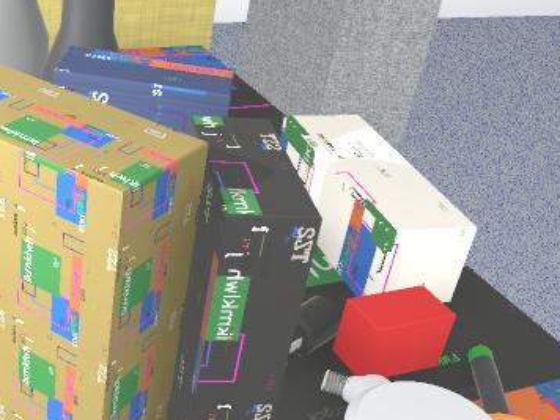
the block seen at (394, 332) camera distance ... 535 mm
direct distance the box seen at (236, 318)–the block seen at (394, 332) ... 199 mm
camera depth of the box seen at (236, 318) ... 359 mm
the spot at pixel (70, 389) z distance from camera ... 357 mm
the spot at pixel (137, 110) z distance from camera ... 438 mm
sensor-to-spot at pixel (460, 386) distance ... 564 mm
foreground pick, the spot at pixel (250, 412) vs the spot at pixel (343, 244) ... the spot at pixel (250, 412)
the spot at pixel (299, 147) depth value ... 710 mm
